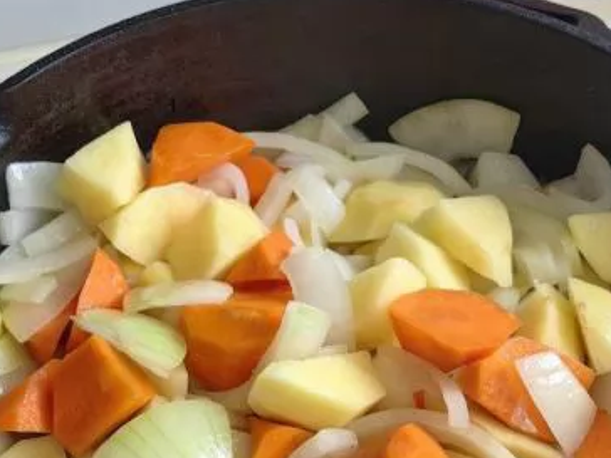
Width-wise, the diced onion at (558,398) comes in at 16mm.
